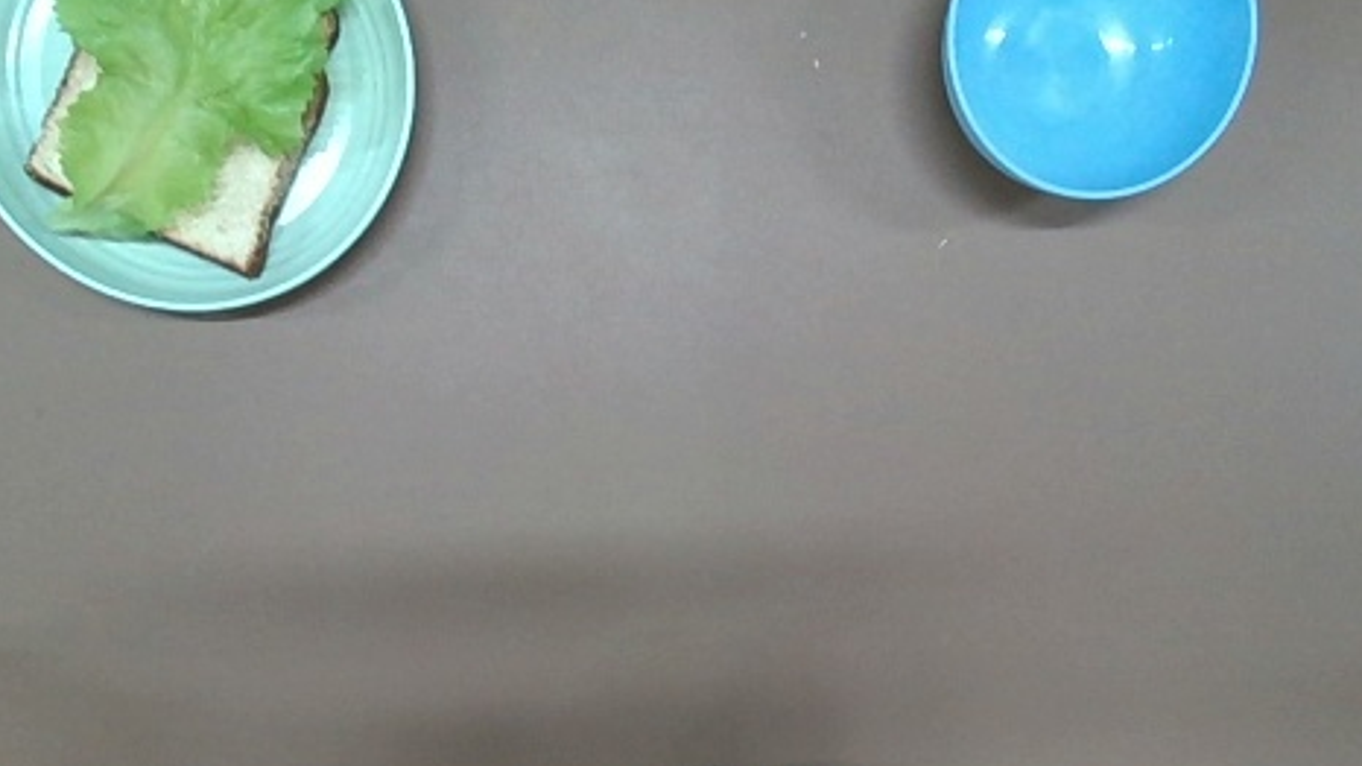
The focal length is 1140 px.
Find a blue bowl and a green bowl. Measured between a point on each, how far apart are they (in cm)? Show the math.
Blue bowl: pixel (1103, 1), depth ≈ 51.0 cm
Green bowl: pixel (7, 48), depth ≈ 48.8 cm
Difference in the image plane ≈ 48.7 cm
Depth difference = 51.0 − 48.8 = 2.2 cm
Distance = √(difference in the image plane² + depth difference²) = √(48.7² + 2.2²) = 48.7 cm
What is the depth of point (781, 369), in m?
0.536
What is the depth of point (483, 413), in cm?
53.3
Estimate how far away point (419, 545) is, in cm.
54.3
